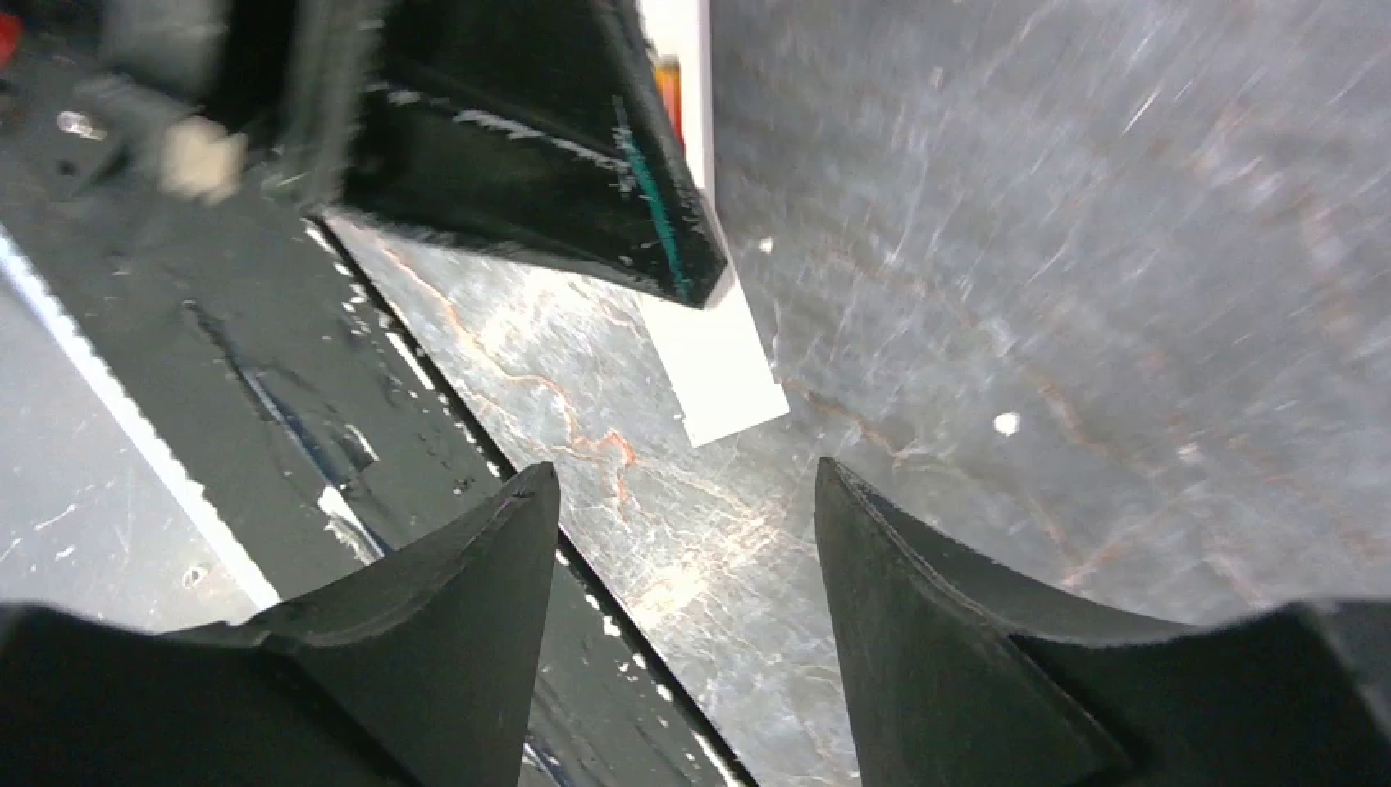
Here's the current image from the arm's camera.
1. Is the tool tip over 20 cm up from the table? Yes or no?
No.
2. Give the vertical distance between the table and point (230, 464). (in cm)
Approx. 0.0 cm.
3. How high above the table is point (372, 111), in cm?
Approx. 13.8 cm.
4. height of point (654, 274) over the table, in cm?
Approx. 9.0 cm.
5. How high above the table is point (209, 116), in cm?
Approx. 16.0 cm.
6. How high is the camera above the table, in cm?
Approx. 24.3 cm.
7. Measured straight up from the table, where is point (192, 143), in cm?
Approx. 16.1 cm.
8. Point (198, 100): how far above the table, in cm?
Approx. 16.1 cm.
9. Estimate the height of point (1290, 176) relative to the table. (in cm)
Approx. 0.0 cm.
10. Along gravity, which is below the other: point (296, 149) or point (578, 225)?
Point (578, 225).
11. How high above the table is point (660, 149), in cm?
Approx. 10.3 cm.
